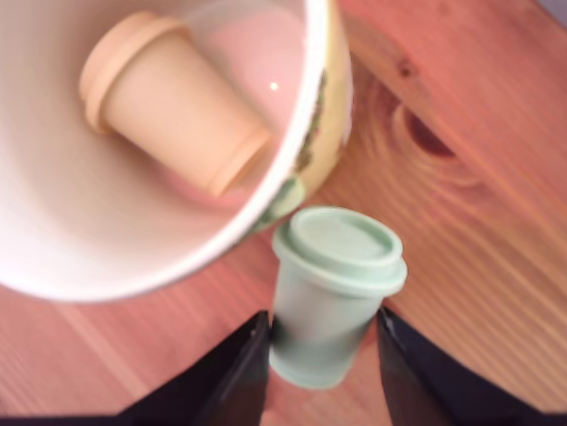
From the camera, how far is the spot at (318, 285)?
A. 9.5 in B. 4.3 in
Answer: B. 4.3 in
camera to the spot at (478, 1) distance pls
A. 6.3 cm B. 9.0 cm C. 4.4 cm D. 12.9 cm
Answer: D. 12.9 cm
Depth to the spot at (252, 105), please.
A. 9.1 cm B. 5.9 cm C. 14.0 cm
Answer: C. 14.0 cm
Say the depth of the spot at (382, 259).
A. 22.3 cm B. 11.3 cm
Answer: B. 11.3 cm
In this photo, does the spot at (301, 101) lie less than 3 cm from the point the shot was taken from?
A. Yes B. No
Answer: B. No
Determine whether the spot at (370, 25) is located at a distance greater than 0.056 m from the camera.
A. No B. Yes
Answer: B. Yes
